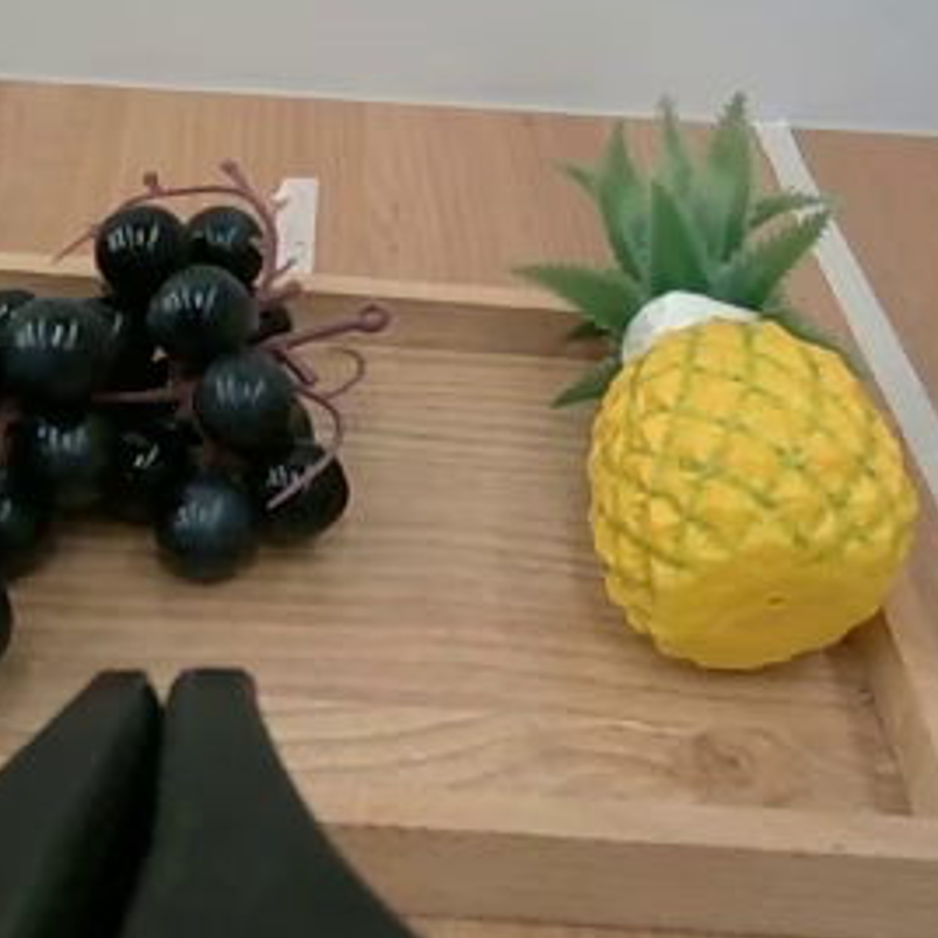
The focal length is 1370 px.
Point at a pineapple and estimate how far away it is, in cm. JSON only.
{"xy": [747, 467], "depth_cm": 23.5}
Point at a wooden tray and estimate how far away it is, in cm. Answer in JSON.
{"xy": [505, 757], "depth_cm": 24.7}
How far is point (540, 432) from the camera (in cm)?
32.3
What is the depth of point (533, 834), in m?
0.218
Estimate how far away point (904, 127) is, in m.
0.478
